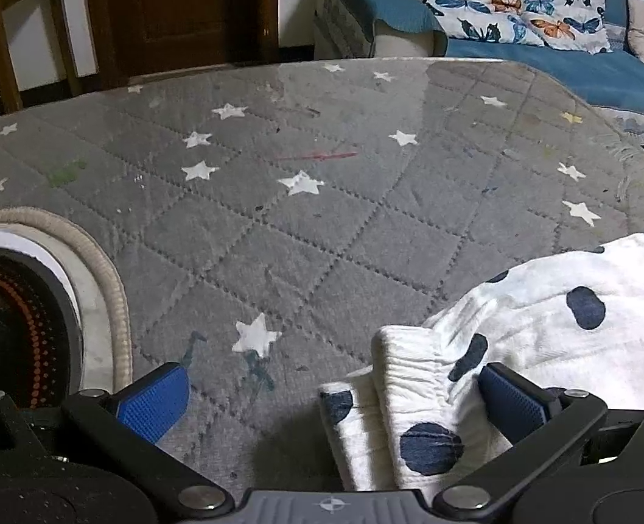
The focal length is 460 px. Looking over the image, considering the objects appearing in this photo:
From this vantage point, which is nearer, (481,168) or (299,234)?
(299,234)

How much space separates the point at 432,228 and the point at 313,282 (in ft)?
0.27

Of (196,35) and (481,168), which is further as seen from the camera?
(196,35)

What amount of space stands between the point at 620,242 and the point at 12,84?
1515mm

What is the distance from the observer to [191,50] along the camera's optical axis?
2.04 meters

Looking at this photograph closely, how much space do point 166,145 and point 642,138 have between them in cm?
204.7

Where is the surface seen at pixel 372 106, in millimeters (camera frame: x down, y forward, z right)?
(-132, 368, 43)

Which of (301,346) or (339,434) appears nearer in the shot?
(339,434)

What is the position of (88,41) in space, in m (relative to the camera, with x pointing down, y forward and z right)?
(-0.999, 1.688, -1.071)

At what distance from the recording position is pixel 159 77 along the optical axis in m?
2.09

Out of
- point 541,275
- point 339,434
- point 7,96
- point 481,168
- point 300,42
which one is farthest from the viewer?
point 300,42

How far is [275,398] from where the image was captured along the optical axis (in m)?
0.18

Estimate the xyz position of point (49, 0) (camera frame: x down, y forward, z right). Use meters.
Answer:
(-1.144, 1.480, -1.214)

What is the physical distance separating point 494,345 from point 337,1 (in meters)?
1.62

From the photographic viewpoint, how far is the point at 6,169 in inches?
11.99

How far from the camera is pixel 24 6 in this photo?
145.2 centimetres

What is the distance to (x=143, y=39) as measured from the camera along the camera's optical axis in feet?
6.31

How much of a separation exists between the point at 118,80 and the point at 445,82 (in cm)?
195.9

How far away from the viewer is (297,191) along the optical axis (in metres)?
0.28

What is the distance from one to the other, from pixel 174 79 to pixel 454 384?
399mm

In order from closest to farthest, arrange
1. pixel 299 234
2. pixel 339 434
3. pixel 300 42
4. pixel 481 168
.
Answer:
pixel 339 434 < pixel 299 234 < pixel 481 168 < pixel 300 42

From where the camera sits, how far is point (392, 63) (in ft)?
1.48

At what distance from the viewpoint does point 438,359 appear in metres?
0.14
